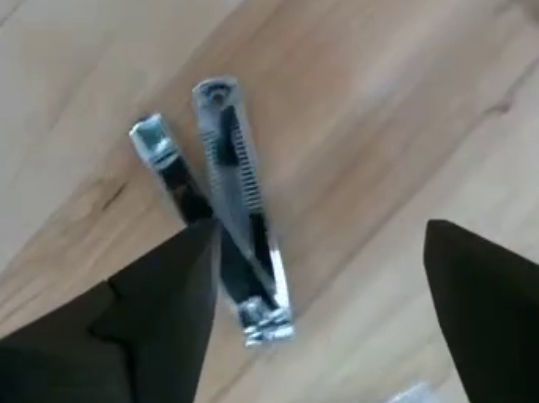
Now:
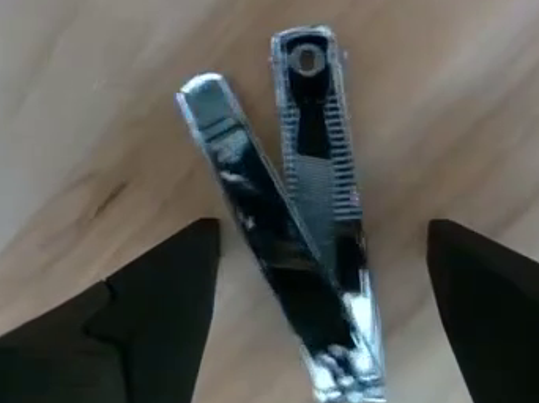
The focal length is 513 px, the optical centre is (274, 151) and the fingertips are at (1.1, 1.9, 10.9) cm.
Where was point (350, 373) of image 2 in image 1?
[266, 318]
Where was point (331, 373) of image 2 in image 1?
[252, 318]
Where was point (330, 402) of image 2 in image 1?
[252, 338]
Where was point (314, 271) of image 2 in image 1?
[236, 248]
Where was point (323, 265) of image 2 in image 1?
[243, 244]
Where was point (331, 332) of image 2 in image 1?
[251, 290]
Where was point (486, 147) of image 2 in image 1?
[379, 155]
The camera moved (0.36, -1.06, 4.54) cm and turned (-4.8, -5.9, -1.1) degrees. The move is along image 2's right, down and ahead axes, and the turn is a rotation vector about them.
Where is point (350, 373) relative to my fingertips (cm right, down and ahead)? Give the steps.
Same point in image 1: (266, 318)
Lens distortion: small
Corrected for the turn = (266, 318) rotated by (4.8, 5.9, 1.1) degrees = (316, 272)
Shift in y = 272 − 373 = -101 px
Pixels from centre = 272 − 151 = 121 px
Depth = (focal length × move down − pixels from centre × move ahead) ÷ shift = (513 × (-1.06) − 121 × 4.54) ÷ (-101) = (-543.78 − 549.34) ÷ (-101) = -1093.12 ÷ (-101) = 10.8 cm
Right of the camera = (x − centre x) × depth ÷ focal length = (350 − 274) × 10.8 ÷ 513 = 1.6 cm
Down from the camera = (y − centre y) × depth ÷ focal length = (373 − 151) × 10.8 ÷ 513 = 4.7 cm
Offset = (right, down, depth) − fingertips = (1.6, 4.7, 10.8) − (1.1, 1.9, 10.9) = (0.5, 2.8, -0.1) cm
Would closing now pinch that exact spot? no
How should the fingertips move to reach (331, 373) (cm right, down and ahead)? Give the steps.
Same point in image 1: (252, 318)
Lens distortion: small
Corrected for the turn = (252, 318) rotated by (4.8, 5.9, 1.1) degrees = (302, 272)
Shift in y = 272 − 373 = -101 px
Pixels from centre = 272 − 151 = 121 px
Depth = (focal length × move down − pixels from centre × move ahead) ÷ shift = (513 × (-1.06) − 121 × 4.54) ÷ (-101) = (-543.78 − 549.34) ÷ (-101) = -1093.12 ÷ (-101) = 10.8 cm
Right of the camera = (x − centre x) × depth ÷ focal length = (331 − 274) × 10.8 ÷ 513 = 1.2 cm
Down from the camera = (y − centre y) × depth ÷ focal length = (373 − 151) × 10.8 ÷ 513 = 4.7 cm
Offset = (right, down, depth) − fingertips = (1.2, 4.7, 10.8) − (1.1, 1.9, 10.9) = (0.1, 2.8, -0.1) cm
Would closing now pinch that exact spot? no
